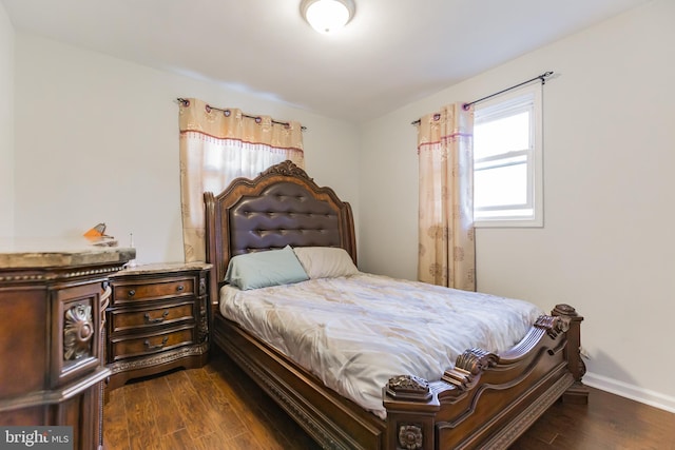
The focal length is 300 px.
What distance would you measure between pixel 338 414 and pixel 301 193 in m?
2.37

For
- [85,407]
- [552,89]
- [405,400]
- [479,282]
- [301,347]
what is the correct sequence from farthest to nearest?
[479,282] → [552,89] → [301,347] → [405,400] → [85,407]

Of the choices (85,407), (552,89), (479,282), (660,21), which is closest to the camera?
(85,407)

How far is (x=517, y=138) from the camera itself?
2.55m

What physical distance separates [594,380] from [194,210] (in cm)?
340

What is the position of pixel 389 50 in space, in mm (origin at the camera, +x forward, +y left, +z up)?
(2340, -409, 1371)

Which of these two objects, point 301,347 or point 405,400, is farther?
point 301,347

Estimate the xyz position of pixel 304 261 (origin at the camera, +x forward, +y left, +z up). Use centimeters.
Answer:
(290, 32, -36)

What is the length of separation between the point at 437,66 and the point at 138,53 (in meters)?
2.46

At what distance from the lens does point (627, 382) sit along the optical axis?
6.44 ft

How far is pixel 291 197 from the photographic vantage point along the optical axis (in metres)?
3.20

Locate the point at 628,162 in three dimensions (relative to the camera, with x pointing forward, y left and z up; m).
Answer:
(1.96, -1.91, 0.41)

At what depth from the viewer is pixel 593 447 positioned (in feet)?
4.89

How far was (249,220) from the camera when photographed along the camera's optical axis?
2898 mm

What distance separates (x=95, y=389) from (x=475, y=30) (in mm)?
2721

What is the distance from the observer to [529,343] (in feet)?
5.08

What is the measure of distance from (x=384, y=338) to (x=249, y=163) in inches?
94.8

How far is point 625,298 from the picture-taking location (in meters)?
1.97

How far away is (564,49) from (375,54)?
4.57 feet

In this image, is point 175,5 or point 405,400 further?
point 175,5

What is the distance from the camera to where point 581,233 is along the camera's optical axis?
215cm

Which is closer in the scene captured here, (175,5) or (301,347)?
(301,347)

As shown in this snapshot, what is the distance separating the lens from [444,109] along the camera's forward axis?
2873 mm
